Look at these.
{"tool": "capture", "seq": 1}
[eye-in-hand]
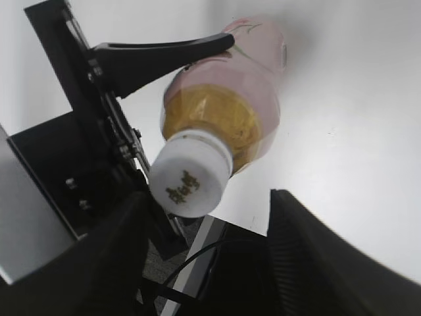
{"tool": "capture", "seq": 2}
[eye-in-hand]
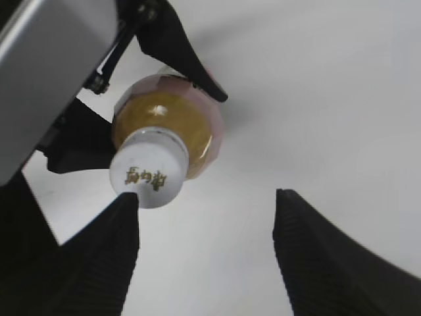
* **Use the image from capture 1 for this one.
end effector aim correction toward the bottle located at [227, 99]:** right by 0.9 cm; up by 3.5 cm
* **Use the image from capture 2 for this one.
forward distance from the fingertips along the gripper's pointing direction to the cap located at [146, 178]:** 1.0 cm
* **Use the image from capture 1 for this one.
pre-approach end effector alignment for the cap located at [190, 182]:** left by 0.6 cm; up by 1.5 cm
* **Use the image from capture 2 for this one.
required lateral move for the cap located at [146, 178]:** left
